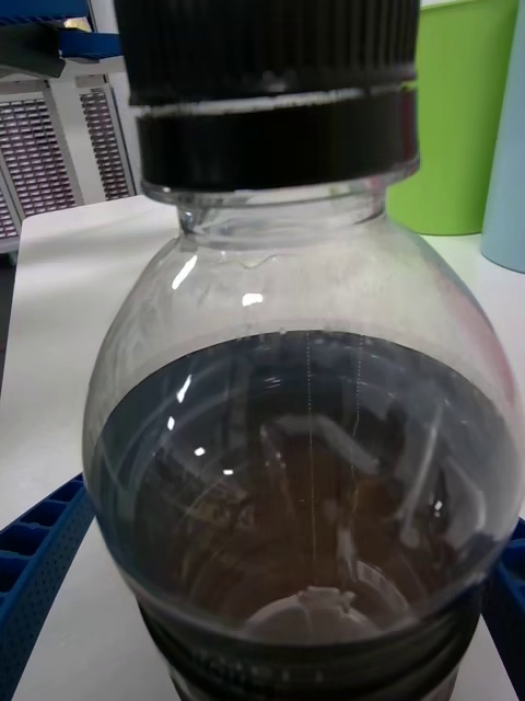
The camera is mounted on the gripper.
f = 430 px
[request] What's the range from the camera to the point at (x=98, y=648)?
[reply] ~155 millimeters.
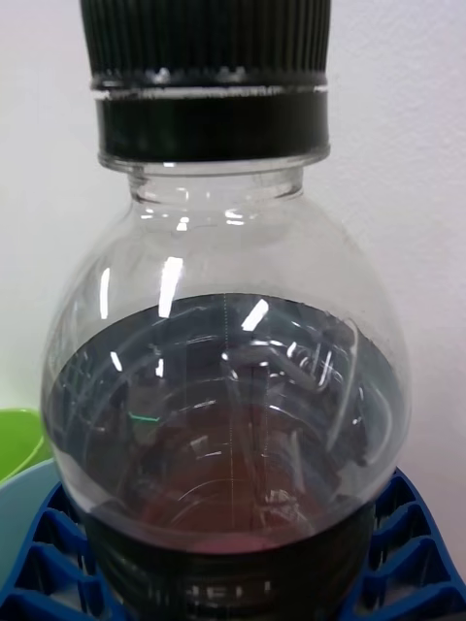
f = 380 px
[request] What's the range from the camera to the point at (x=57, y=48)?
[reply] ~233 millimeters.
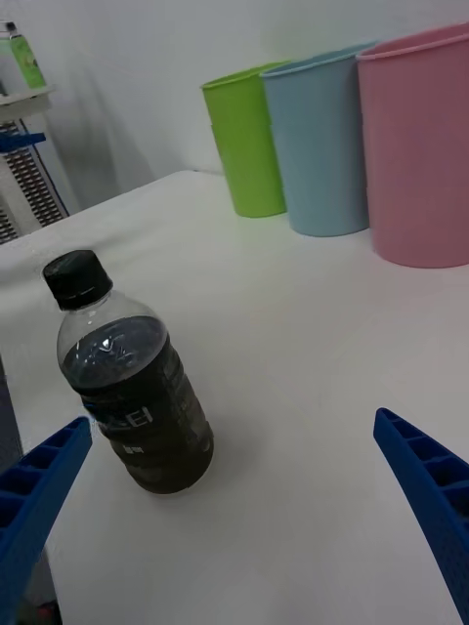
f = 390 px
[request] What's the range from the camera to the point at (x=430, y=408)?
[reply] ~288 millimeters.
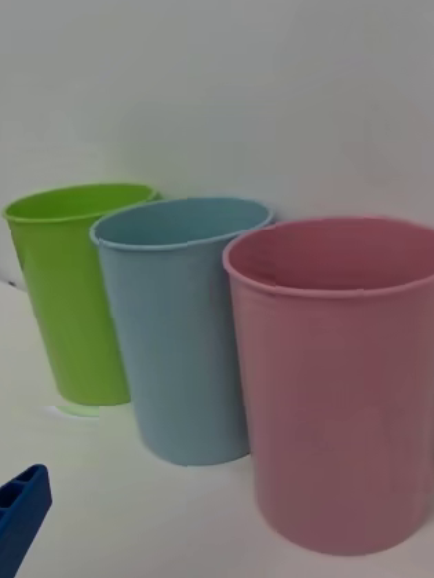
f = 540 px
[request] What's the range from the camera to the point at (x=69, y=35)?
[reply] ~653 millimeters.
